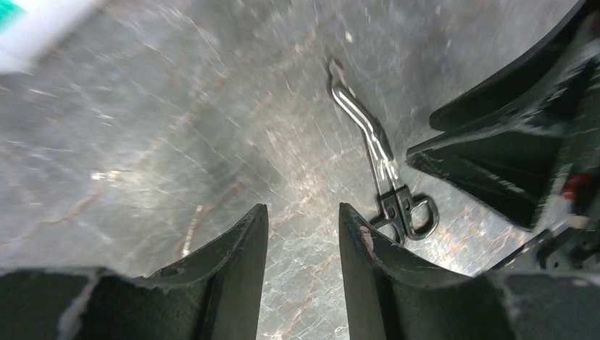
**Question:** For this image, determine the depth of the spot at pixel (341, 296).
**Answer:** 227 mm

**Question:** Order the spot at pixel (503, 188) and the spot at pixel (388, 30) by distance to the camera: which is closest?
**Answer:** The spot at pixel (503, 188)

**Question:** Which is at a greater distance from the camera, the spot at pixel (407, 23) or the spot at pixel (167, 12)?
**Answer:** The spot at pixel (407, 23)

